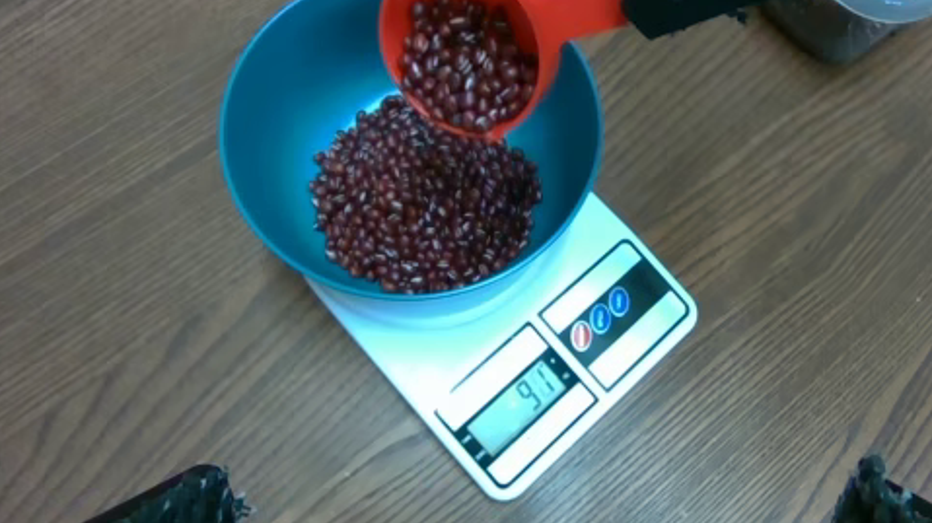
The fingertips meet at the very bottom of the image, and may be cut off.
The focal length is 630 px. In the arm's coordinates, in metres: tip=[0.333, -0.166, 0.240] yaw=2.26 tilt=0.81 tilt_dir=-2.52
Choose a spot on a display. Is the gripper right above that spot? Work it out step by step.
Display: at (518, 405)
Going straight down, the gripper lands at: (509, 506)
Offset right in the image ≈ 0.003 m
Offset up in the image ≈ 0.049 m
Image right, in the arm's axes = (cos(yaw), sin(yaw)) = (cos(2.26), sin(2.26)) = (-0.636, 0.772)
Image up, in the arm's axes = (-sin(yaw), cos(yaw)) = (-0.772, -0.636)
Move = offset right × image right + offset up × image up = 0.003 × (-0.636, 0.772) + 0.049 × (-0.772, -0.636) = (-0.040, -0.029) m
New position = tip + move = (0.333, -0.166) + (-0.040, -0.029) = (0.293, -0.195) m
Length of the move = √((-0.040)² + (-0.029)²) = 0.049 m
Lined up (within 0.02 m)? 0.049 ≥ 0.02, so no
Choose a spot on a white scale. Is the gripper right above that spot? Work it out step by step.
White scale: at (510, 358)
Going straight down, the gripper lands at: (509, 506)
Offset right in the image ≈ -0.002 m
Offset up in the image ≈ 0.073 m
Image right, in the arm's axes = (cos(yaw), sin(yaw)) = (cos(2.26), sin(2.26)) = (-0.636, 0.772)
Image up, in the arm's axes = (-sin(yaw), cos(yaw)) = (-0.772, -0.636)
Move = offset right × image right + offset up × image up = -0.002 × (-0.636, 0.772) + 0.073 × (-0.772, -0.636) = (-0.055, -0.048) m
New position = tip + move = (0.333, -0.166) + (-0.055, -0.048) = (0.278, -0.214) m
Length of the move = √((-0.055)² + (-0.048)²) = 0.073 m
Lined up (within 0.02 m)? 0.073 ≥ 0.02, so no
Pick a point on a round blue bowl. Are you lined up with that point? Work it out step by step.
Round blue bowl: at (312, 76)
Going straight down, the gripper lands at: (509, 506)
Offset right in the image ≈ -0.106 m
Offset up in the image ≈ 0.203 m
Image right, in the arm's axes = (cos(yaw), sin(yaw)) = (cos(2.26), sin(2.26)) = (-0.636, 0.772)
Image up, in the arm's axes = (-sin(yaw), cos(yaw)) = (-0.772, -0.636)
Move = offset right × image right + offset up × image up = -0.106 × (-0.636, 0.772) + 0.203 × (-0.772, -0.636) = (-0.089, -0.211) m
New position = tip + move = (0.333, -0.166) + (-0.089, -0.211) = (0.244, -0.377) m
Length of the move = √((-0.089)² + (-0.211)²) = 0.229 m
Lined up (within 0.02 m)? 0.229 ≥ 0.02, so no
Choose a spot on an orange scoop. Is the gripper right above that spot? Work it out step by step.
Orange scoop: at (567, 14)
Going straight down, the gripper lands at: (509, 506)
Offset right in the image ≈ 0.011 m
Offset up in the image ≈ 0.145 m
Image right, in the arm's axes = (cos(yaw), sin(yaw)) = (cos(2.26), sin(2.26)) = (-0.636, 0.772)
Image up, in the arm's axes = (-sin(yaw), cos(yaw)) = (-0.772, -0.636)
Move = offset right × image right + offset up × image up = 0.011 × (-0.636, 0.772) + 0.145 × (-0.772, -0.636) = (-0.119, -0.084) m
New position = tip + move = (0.333, -0.166) + (-0.119, -0.084) = (0.214, -0.250) m
Length of the move = √((-0.119)² + (-0.084)²) = 0.146 m
Lined up (within 0.02 m)? 0.146 ≥ 0.02, so no
